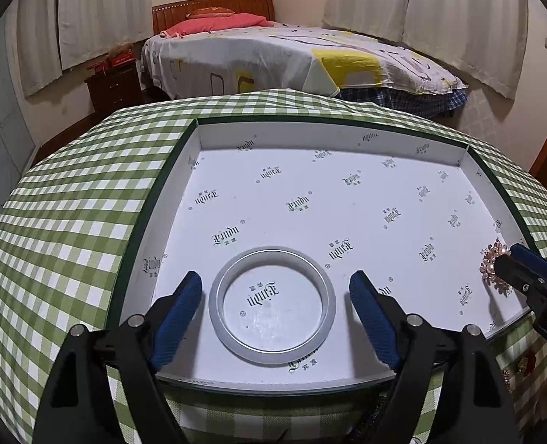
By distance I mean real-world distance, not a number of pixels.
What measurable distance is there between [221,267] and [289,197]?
0.249 ft

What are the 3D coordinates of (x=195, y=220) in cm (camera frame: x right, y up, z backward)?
(-5.8, 0.1, -16.1)

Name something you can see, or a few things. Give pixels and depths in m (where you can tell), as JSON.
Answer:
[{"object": "bangle", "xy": [272, 304]}, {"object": "brooch", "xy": [489, 267]}, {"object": "tray", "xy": [350, 184], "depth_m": 0.188}]

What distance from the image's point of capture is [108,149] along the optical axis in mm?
236

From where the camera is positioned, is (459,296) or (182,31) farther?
(182,31)

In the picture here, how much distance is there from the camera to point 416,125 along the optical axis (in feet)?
1.109

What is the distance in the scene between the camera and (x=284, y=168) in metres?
0.199

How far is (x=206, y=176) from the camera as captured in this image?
192 mm

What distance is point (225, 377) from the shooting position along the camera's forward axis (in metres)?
0.096

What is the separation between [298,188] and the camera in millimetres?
183

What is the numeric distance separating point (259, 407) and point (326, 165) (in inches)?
7.70

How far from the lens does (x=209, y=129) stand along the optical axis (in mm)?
205

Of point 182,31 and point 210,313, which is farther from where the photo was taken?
point 182,31

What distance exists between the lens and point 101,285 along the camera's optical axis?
12.4cm

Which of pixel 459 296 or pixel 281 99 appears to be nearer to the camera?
pixel 459 296

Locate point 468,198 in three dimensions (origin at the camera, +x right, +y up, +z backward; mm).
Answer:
(221, 25, -185)

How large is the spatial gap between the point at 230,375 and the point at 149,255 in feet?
0.277

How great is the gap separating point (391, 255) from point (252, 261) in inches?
3.76
